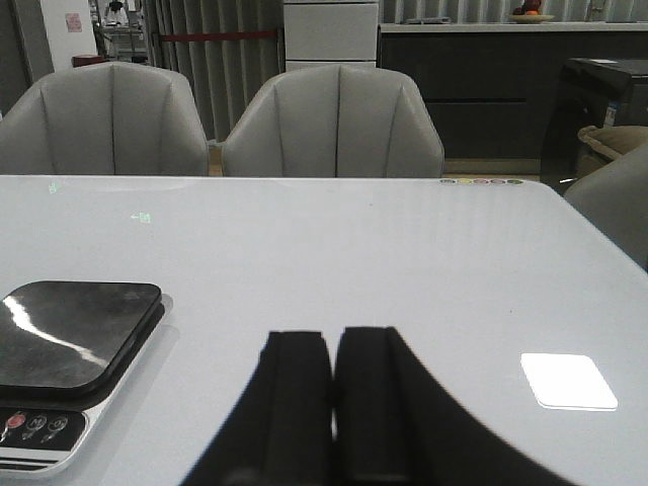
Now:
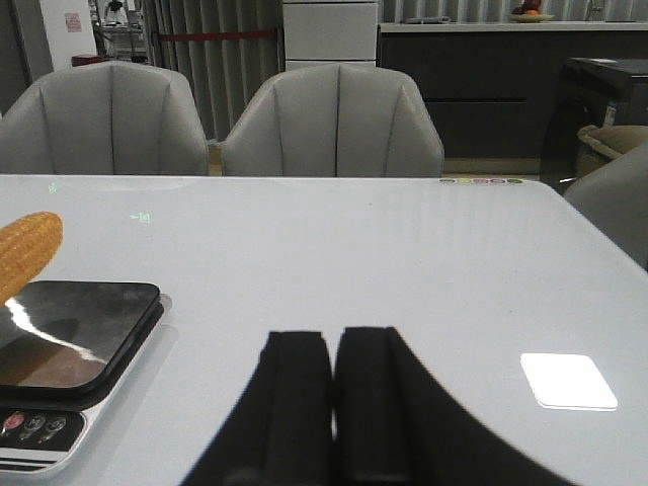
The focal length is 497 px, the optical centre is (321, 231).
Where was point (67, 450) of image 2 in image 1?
[69, 449]
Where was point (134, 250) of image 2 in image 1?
[134, 250]
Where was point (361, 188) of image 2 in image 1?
[362, 189]
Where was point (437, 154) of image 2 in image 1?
[438, 154]
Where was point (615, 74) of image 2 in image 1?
[614, 74]
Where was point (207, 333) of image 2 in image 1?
[207, 333]
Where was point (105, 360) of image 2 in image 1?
[106, 361]
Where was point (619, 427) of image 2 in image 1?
[619, 427]
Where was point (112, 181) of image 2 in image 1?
[113, 182]
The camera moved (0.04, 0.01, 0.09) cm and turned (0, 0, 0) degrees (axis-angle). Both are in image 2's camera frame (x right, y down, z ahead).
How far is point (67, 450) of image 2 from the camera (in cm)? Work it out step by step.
In image 1: (69, 449)
Lens distortion: small
With the camera's turn undone = (69, 449) rotated by (0, 0, 0) degrees = (69, 449)
Shift in x = 69 − 67 = 2 px, too small to triangulate
Depth ≈ 30.3 cm
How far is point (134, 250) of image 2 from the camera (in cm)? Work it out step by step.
In image 1: (134, 250)
Lens distortion: small
With the camera's turn undone = (134, 250) rotated by (0, 0, 0) degrees = (134, 250)
Shift in x = 134 − 134 = 0 px, too small to triangulate
Depth ≈ 61.6 cm
